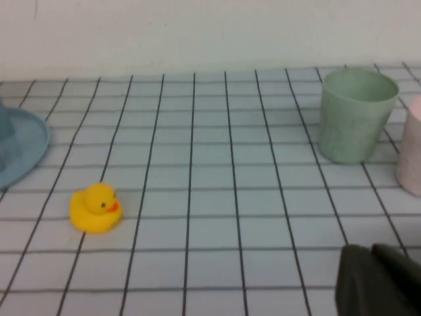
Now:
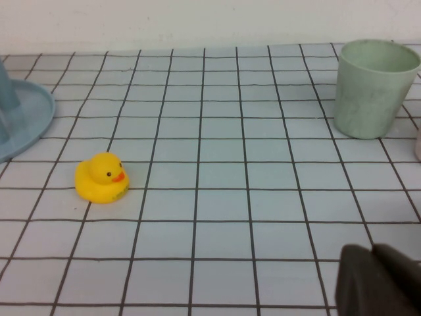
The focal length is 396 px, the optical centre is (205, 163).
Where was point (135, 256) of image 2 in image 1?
[129, 287]
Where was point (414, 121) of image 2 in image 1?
[395, 145]
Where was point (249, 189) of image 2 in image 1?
[239, 217]
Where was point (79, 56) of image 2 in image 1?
[73, 82]
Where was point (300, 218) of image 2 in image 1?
[287, 245]
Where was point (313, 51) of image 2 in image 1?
[298, 75]
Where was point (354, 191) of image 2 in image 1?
[339, 216]
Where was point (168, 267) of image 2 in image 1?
[161, 297]
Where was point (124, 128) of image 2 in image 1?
[117, 156]
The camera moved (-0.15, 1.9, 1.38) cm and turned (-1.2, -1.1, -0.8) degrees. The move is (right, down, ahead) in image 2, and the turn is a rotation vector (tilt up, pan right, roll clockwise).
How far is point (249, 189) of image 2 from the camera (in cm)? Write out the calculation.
Match in image 1: (239, 217)
Lens distortion: small
With the camera's turn undone = (239, 217) rotated by (1.2, 1.1, 0.8) degrees = (246, 209)
Disparity in y = 209 − 189 = 20 px
Pixels from centre = 209 − 163 = 46 px
Depth = (focal length × move down − pixels from centre × move ahead) / disparity = (396 × 1.9 − 46 × 1.38) / 20 = (752.4 − 63.48) / 20 = 688.92 / 20 = 34.4 cm
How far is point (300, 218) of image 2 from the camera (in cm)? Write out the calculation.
Match in image 1: (287, 245)
Lens distortion: small
With the camera's turn undone = (287, 245) rotated by (1.2, 1.1, 0.8) degrees = (294, 238)
Disparity in y = 238 − 218 = 20 px
Pixels from centre = 238 − 163 = 75 px
Depth = (focal length × move down − pixels from centre × move ahead) / disparity = (396 × 1.9 − 75 × 1.38) / 20 = (752.4 − 103.5) / 20 = 648.9 / 20 = 32.4 cm
